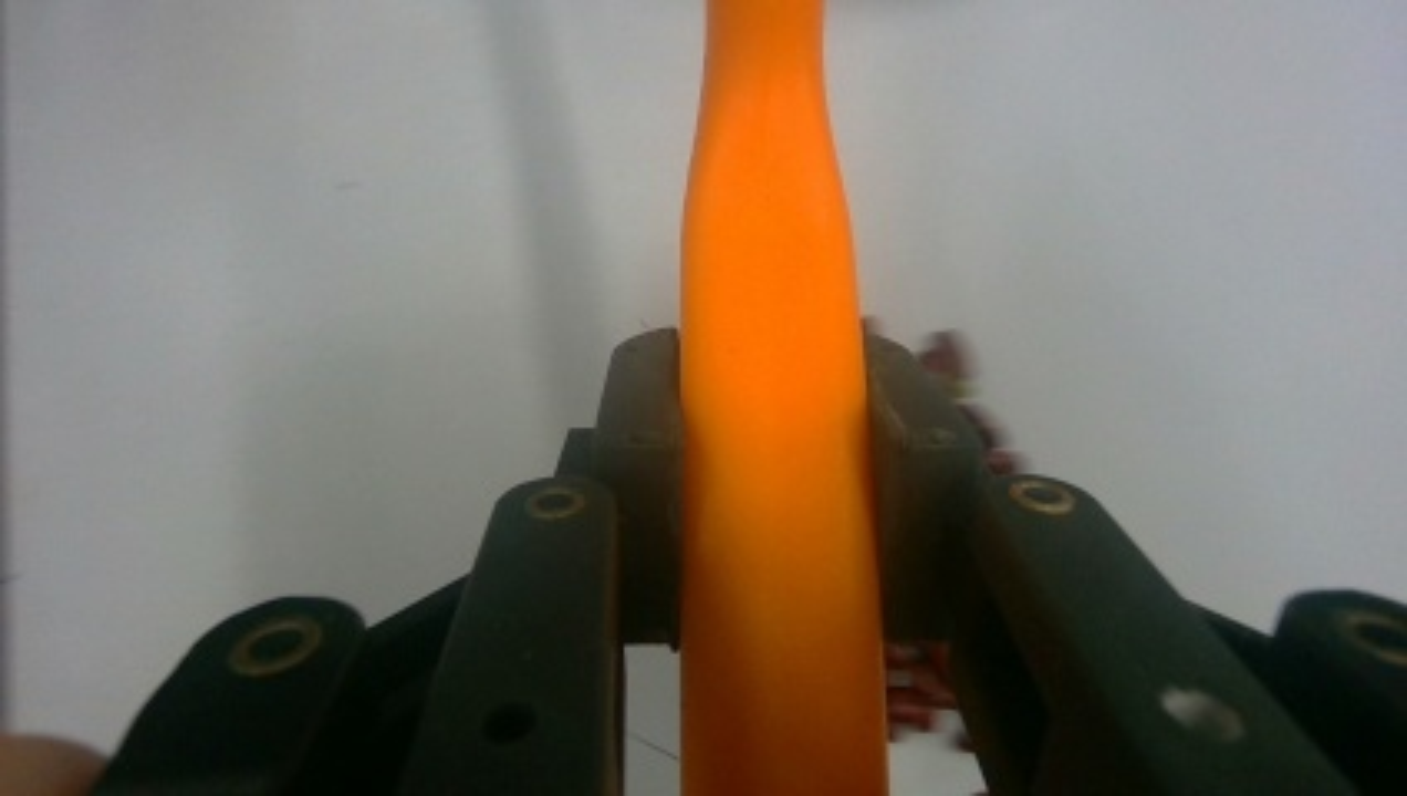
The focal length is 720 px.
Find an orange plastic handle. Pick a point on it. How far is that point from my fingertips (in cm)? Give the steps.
Where the fingertips would meet: at (759, 439), depth ≈ 11.2 cm
Orange plastic handle: at (784, 661), depth ≈ 7.4 cm
Ahead = object depth - fingertip depth = 7.4 - 11.2 = -3.8 cm
Right of the fingertips ≈ 0.0 cm
Down from the fingertips ≈ 2.1 cm
Total distance = √(ahead² + right² + down²) = √((-3.8)² + 0.0² + 2.1²) = 4.3 cm
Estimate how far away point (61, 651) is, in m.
0.162
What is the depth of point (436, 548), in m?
0.175
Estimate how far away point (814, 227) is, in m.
0.081
